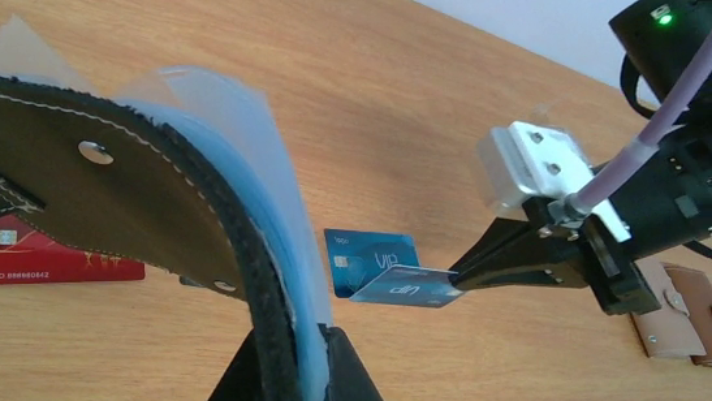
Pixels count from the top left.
Query: Estimate the straight-line distance from the gripper tips to the blue card near (362, 257). Round it.
Result: 30 cm
Query: How far the fingers are from the dark red card near (17, 254)? Round it.
Result: 24 cm
